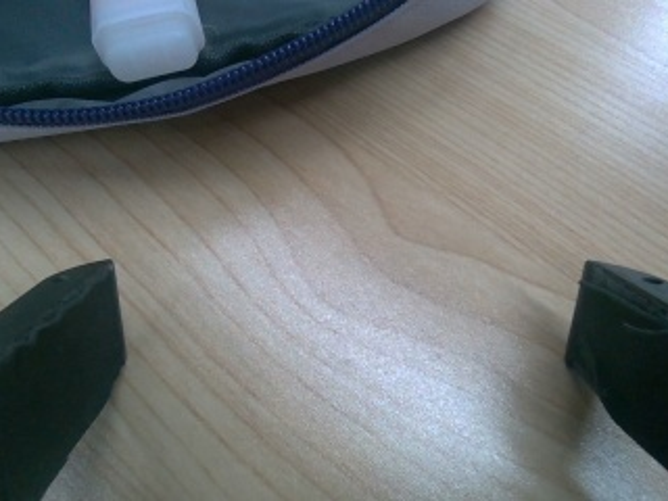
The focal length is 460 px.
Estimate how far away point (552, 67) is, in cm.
13.4
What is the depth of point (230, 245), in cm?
10.8
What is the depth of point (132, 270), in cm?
10.5
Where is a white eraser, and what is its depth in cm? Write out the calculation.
Location: (149, 40)
Edges: (92, 40), (203, 40)
Apparent size = 203 - 92 = 111 px
Actual size: about 2.5 cm
Distance from the camera = focal length * actual size / apparent size = 460 * 2.5 / 111 = 10.4 cm
